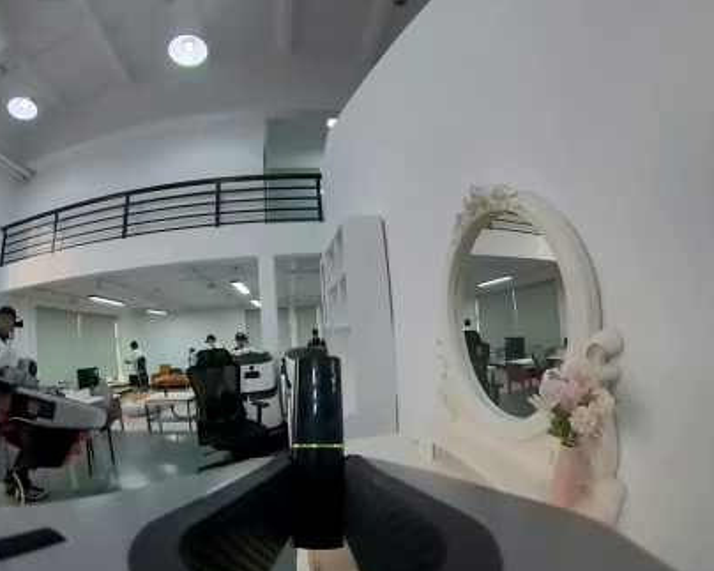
(1) What depth would a depth sensor at the camera report for the dark lipstick tube at (317, 407) (feet)? Reply in plain English.
Solution: Around 0.3 feet.
(2) Say the depth of the surface at (347, 195). Use feet. Reply in plain English.
Solution: Looks like 8.4 feet.
(3) Give me the range from the camera to the surface at (152, 455). Use feet. Reply in plain English.
Solution: The surface at (152, 455) sits about 6.9 feet away.
(4) For the log: distance between the dark lipstick tube at (317, 407) and the surface at (152, 455) (feet)? Reply in plain English.
Solution: I get 11.4 feet.
(5) How big is the depth gap between the surface at (336, 274) and the surface at (437, 179) (feet)? Reply in plain English.
Solution: Close to 2.9 feet.
